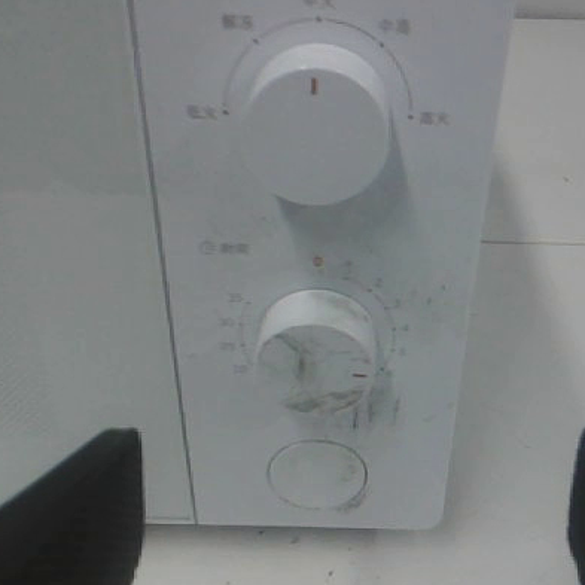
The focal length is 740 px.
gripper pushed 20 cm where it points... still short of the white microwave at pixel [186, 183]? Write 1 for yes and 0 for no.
0
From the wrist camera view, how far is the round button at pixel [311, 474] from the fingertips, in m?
About 0.152 m from the round button at pixel [311, 474].
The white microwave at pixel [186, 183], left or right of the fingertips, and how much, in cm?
It's 4.6 cm left.
